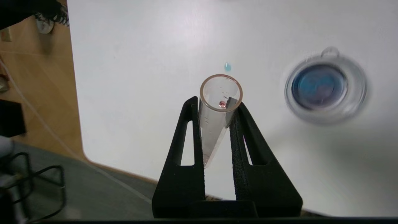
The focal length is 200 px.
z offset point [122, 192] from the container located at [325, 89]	1440 mm
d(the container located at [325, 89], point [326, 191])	163 mm
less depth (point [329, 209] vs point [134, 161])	Point [329, 209]
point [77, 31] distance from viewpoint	410 mm
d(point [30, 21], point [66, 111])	724 mm
